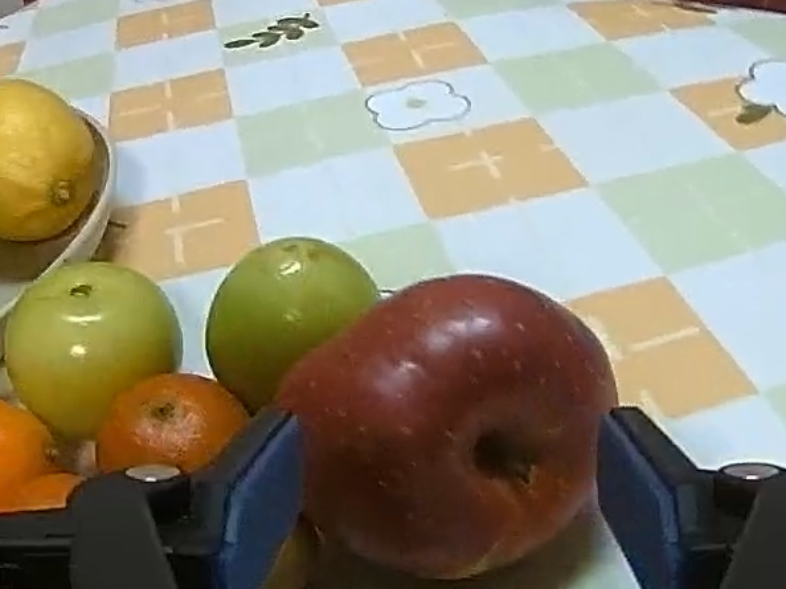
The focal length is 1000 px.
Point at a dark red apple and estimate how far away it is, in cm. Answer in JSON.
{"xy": [453, 413], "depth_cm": 17.8}
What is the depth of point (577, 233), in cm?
31.3
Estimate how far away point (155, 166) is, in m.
0.384
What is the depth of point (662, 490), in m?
0.105
